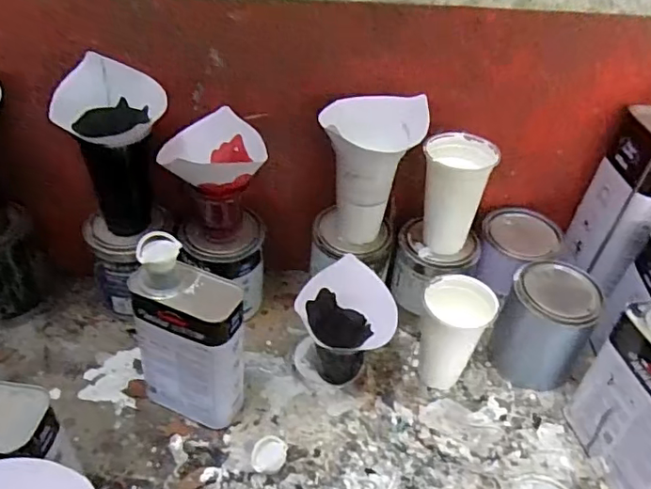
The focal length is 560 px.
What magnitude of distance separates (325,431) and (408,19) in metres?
0.48

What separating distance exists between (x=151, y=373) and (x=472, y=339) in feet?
1.23

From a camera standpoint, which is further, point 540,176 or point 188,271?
point 540,176

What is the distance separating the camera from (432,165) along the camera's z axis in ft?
2.10

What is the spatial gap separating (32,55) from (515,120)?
574mm

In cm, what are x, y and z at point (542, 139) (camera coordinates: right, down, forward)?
(28.4, -13.7, 73.3)

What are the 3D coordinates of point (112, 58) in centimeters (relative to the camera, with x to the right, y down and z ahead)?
(-23.4, -20.4, 61.6)

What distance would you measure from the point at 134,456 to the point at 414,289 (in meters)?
0.39

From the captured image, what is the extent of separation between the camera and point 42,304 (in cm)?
75.8

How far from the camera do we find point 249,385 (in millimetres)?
704

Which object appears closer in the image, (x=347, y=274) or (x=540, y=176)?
(x=347, y=274)

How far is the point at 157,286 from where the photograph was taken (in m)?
0.57

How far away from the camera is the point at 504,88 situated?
2.230ft

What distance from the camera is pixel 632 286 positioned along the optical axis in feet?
2.33

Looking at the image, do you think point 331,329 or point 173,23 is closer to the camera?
point 173,23

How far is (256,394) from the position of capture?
0.69 m

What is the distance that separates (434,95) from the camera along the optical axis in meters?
0.68

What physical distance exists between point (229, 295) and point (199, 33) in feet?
0.94

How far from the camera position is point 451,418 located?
0.67 metres

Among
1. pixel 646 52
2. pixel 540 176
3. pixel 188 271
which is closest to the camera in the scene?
pixel 188 271

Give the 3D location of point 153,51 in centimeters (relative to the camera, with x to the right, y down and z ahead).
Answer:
(-18.9, -21.3, 61.6)

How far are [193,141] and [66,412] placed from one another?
0.35 metres

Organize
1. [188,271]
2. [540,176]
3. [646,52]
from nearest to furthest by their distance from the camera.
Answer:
[188,271] < [646,52] < [540,176]
